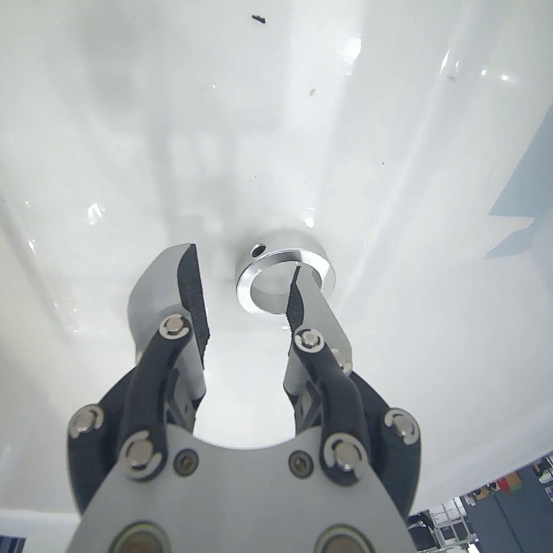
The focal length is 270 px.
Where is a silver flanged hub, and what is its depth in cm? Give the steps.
Pixel: (279, 248)
Edges: (236, 288), (325, 254)
Span in pixels = √((325 - 236)² + (288 - 254)²) = 95 px
Actual span ≈ 4.6 cm
Distance = focal length × actual span / span in pixels = 270 × 4.6 / 95 = 13.1 cm
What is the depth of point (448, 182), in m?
0.121
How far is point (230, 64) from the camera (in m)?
0.087
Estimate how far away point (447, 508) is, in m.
3.352
